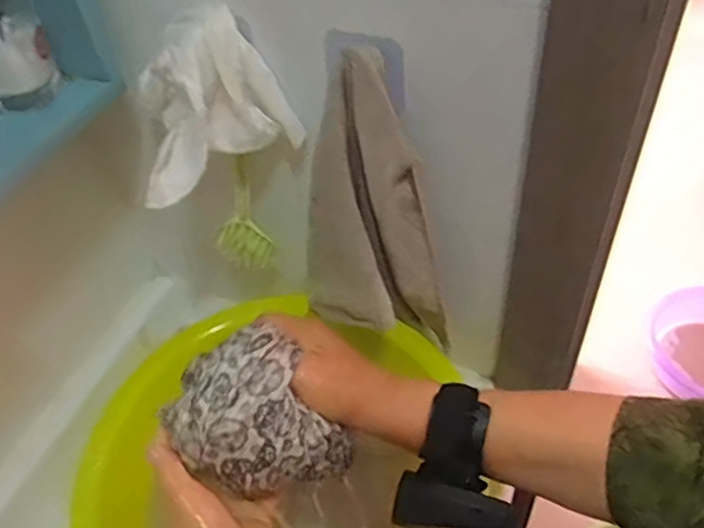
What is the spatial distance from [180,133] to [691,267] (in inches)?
77.06

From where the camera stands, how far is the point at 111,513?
1.717ft

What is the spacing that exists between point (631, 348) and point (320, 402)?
196.3 centimetres

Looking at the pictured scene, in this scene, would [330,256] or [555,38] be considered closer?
[555,38]

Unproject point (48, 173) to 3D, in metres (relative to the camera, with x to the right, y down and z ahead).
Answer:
(-0.304, -0.091, 0.633)

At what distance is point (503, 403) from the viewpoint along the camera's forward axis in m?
0.39

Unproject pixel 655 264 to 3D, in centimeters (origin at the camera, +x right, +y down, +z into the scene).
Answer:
(98.8, 0.2, 205.6)

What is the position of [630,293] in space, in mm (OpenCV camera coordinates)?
(919, 97, 2085)

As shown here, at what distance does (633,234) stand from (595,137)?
73.53 inches

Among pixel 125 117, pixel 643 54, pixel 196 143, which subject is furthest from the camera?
pixel 125 117

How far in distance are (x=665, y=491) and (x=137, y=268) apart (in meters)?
0.55

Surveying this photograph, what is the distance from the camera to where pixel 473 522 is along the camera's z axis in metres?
0.38

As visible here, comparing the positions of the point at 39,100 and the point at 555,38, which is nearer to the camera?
the point at 555,38

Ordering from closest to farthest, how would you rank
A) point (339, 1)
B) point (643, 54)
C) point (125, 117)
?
point (643, 54), point (339, 1), point (125, 117)

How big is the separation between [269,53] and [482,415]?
0.976 feet

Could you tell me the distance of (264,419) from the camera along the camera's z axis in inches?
14.70

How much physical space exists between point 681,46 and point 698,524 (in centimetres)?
269.6

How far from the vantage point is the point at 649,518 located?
0.34 metres

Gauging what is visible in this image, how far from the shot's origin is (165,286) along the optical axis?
0.71m

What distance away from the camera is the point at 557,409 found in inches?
15.17

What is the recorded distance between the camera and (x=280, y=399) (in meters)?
0.38

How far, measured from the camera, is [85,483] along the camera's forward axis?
1.734 ft

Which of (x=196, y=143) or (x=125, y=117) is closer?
(x=196, y=143)
